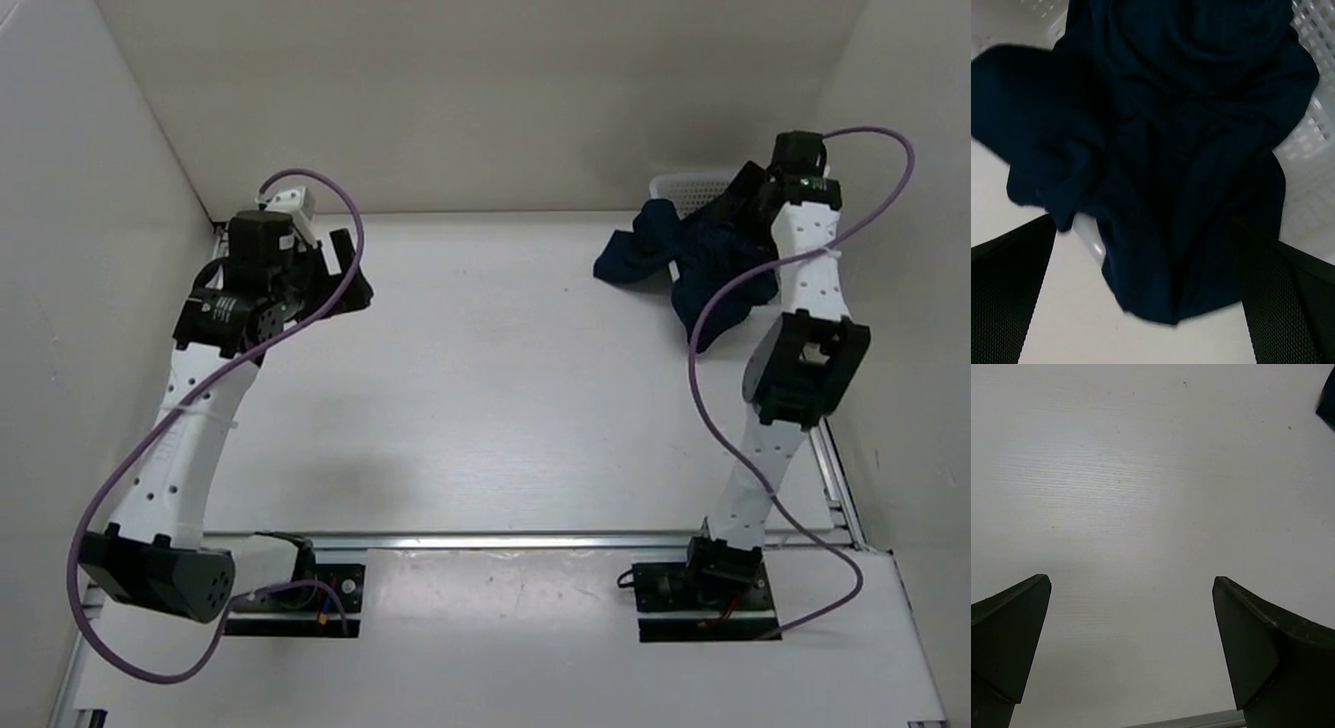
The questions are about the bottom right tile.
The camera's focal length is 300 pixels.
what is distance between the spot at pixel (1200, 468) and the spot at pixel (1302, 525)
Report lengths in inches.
About 8.6 in, straight-line.
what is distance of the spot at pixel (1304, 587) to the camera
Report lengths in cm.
Looks like 53.3 cm.
